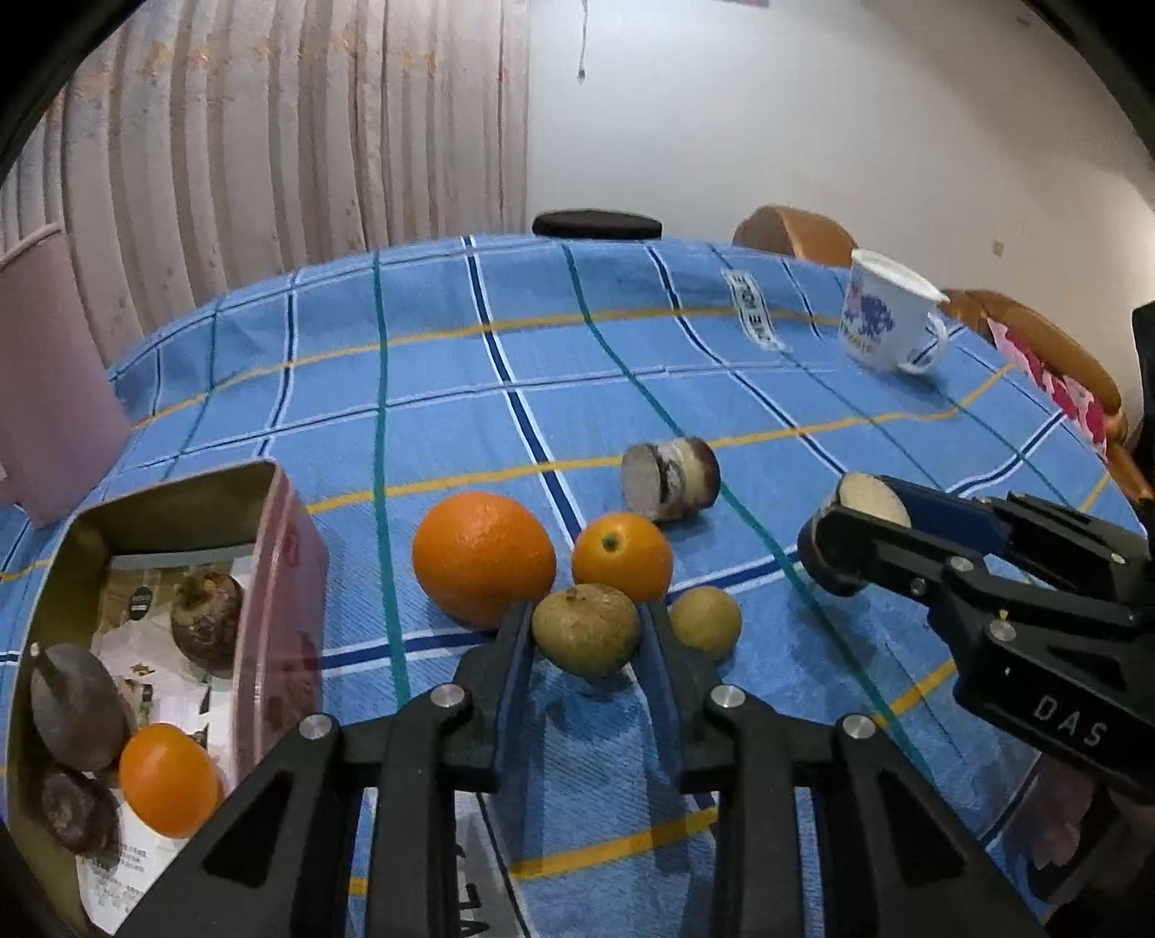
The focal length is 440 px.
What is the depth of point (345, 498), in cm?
18.7
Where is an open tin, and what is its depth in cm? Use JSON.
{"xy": [286, 549], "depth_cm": 12.5}
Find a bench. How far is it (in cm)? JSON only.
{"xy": [597, 225], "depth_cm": 170.5}
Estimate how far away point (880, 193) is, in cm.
160.3
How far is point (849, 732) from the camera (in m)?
0.063
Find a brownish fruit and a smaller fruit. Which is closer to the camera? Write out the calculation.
Brownish fruit: at (587, 630), depth ≈ 10.5 cm
Smaller fruit: at (706, 621), depth ≈ 13.2 cm
Depths: 10.5 < 13.2
Closer: brownish fruit
